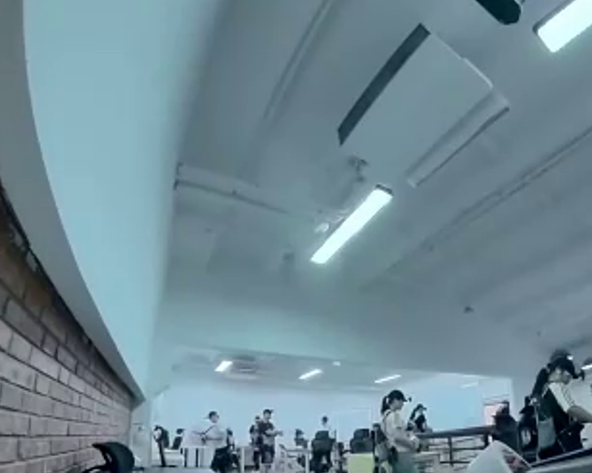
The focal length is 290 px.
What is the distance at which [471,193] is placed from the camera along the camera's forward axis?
10.109ft

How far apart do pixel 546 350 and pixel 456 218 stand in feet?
15.36

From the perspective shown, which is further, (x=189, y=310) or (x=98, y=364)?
(x=189, y=310)

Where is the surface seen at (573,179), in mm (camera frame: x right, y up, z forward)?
(3060, 921, 2596)

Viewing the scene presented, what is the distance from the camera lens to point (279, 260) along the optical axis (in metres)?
3.88

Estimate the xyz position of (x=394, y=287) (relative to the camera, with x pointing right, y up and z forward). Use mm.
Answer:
(1666, -804, 4688)

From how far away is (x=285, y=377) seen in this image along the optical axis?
526.2 cm

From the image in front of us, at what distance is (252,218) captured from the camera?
3224 millimetres

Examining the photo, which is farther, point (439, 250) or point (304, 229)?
point (439, 250)

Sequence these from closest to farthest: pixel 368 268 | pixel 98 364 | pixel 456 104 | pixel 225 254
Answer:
pixel 98 364, pixel 456 104, pixel 225 254, pixel 368 268

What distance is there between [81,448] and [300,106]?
2598 millimetres

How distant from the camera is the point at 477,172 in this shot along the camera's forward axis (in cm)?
285.4

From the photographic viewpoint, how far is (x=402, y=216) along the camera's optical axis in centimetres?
347.6

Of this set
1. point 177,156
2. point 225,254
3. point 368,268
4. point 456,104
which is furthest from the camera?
point 368,268

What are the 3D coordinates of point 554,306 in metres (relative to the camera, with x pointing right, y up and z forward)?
(5.094, -1.006, 4.347)

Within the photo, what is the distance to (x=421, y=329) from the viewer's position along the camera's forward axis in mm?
4391

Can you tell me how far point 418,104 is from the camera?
1.79 meters

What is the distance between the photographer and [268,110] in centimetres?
226.6

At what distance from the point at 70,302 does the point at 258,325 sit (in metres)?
3.03

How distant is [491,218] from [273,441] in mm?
5397

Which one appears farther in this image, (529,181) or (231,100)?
(529,181)

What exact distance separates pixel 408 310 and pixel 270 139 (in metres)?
3.47

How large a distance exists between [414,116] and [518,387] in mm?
5848
